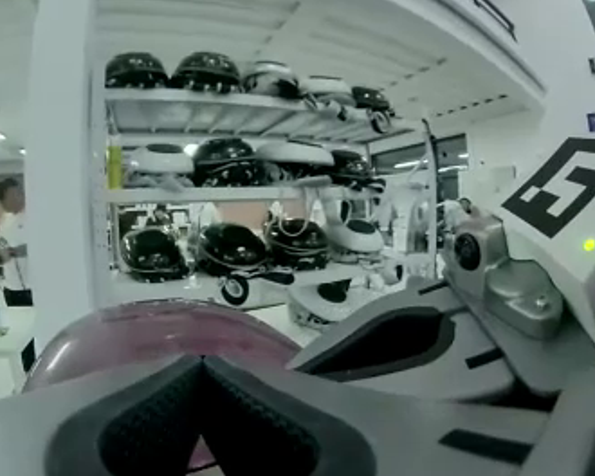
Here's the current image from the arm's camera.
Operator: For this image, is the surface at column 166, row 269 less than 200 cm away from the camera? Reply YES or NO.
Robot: YES.
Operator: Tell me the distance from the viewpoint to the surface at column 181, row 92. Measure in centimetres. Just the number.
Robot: 95.5
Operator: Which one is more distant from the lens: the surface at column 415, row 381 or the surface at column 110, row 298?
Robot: surface at column 110, row 298
